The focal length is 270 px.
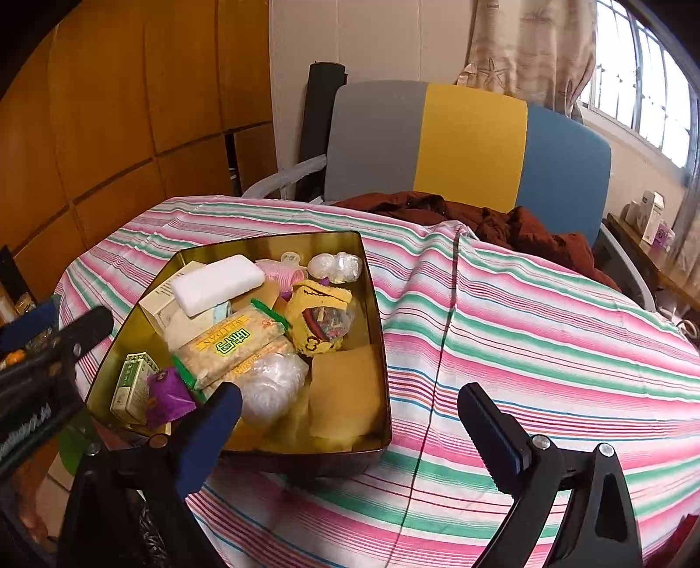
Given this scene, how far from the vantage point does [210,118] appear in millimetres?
864

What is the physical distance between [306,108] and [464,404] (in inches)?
52.98

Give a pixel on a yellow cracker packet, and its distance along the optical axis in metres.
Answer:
(232, 345), 0.211 metres

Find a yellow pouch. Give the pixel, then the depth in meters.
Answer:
(300, 320), 0.223 meters

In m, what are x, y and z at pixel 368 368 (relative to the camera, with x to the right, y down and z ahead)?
(0.015, 0.048, 0.201)

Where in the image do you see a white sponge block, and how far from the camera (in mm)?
[216,283], 253 mm

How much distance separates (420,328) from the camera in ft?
0.897

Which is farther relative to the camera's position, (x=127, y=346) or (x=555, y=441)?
(x=127, y=346)

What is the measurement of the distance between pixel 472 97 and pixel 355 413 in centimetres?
104.4

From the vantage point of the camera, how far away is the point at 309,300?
0.762ft

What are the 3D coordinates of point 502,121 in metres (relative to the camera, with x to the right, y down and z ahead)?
(0.534, -0.639, 0.653)

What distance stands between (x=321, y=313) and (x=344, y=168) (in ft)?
3.126

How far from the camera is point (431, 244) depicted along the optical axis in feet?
1.341

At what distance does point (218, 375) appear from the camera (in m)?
0.194

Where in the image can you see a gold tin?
(372, 307)

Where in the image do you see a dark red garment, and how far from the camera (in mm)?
(502,222), 670 mm

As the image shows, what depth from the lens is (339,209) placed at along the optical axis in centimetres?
53.0

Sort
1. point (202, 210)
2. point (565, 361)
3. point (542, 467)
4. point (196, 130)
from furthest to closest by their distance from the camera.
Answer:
point (196, 130) > point (202, 210) > point (565, 361) > point (542, 467)

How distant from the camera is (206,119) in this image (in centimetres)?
85.0

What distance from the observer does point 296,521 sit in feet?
0.482

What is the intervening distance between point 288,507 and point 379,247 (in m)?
0.366

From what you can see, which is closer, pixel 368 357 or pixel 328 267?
pixel 368 357
